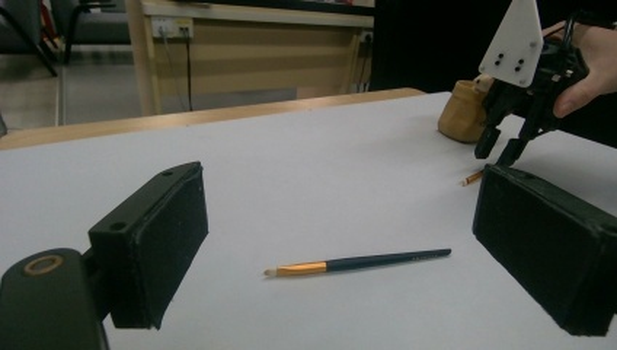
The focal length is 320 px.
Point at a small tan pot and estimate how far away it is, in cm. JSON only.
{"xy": [462, 113], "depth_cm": 46.0}
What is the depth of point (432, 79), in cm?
126.2
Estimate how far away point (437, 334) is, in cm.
19.7
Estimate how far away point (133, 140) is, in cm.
36.7
